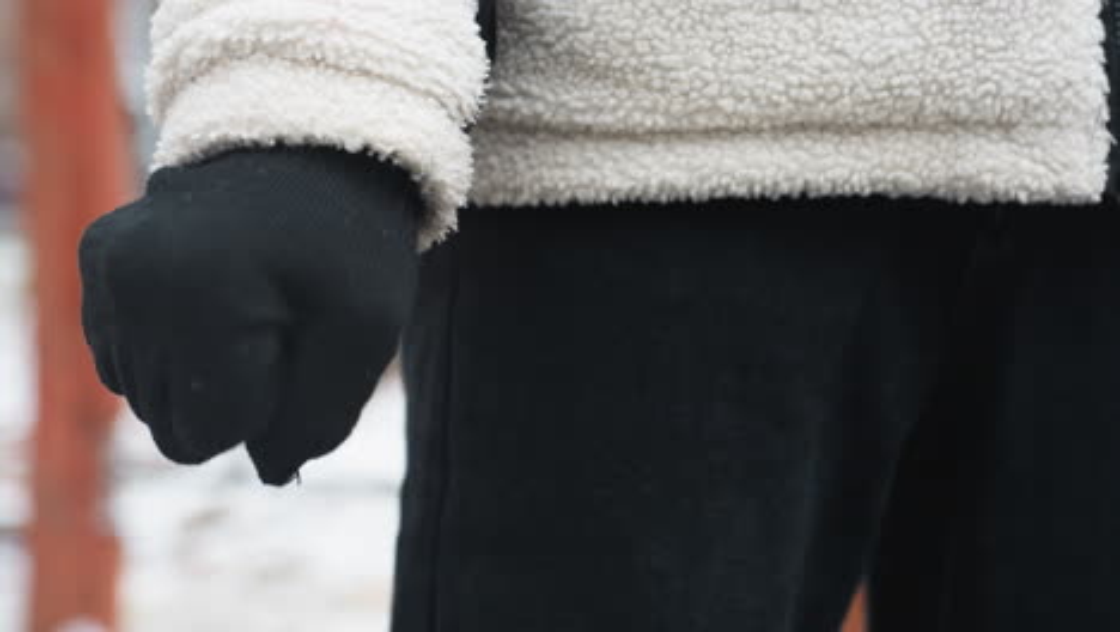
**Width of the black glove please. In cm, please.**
10.3

